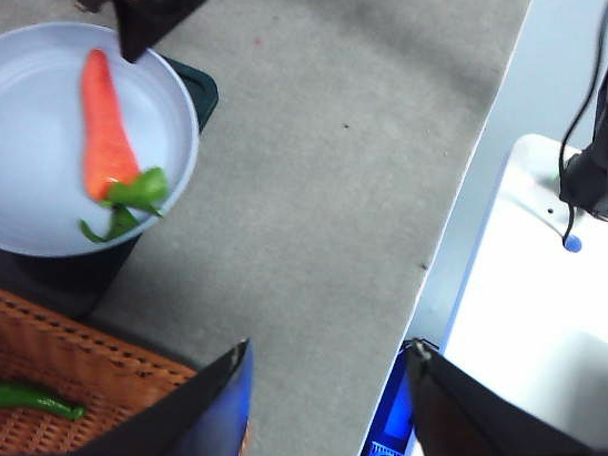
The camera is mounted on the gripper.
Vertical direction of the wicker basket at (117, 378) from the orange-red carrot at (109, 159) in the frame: down
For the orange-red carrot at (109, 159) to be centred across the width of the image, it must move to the right.
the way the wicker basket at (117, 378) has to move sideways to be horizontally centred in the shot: right.
